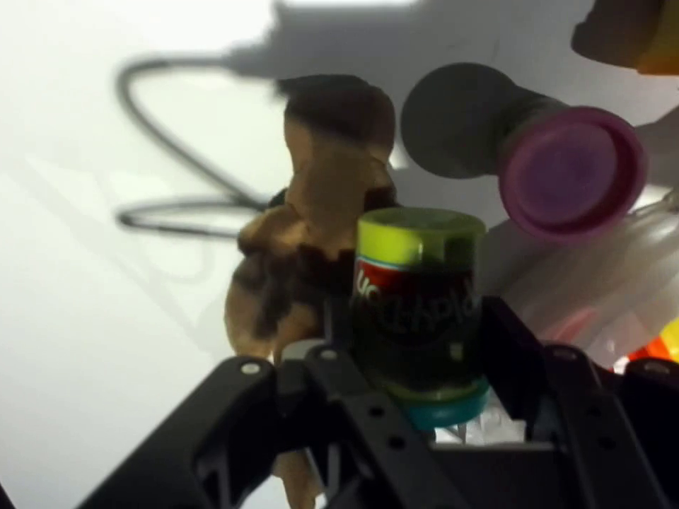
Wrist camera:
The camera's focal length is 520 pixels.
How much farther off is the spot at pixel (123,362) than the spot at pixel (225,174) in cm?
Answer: 7.5 centimeters.
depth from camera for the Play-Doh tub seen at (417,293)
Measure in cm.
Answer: 14.8 centimeters.
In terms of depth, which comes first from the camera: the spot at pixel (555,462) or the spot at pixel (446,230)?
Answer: The spot at pixel (555,462).
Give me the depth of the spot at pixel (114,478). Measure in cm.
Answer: 8.4 centimeters.
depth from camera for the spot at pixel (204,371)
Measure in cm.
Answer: 34.2 centimeters.
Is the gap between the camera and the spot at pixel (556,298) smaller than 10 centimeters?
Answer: No.
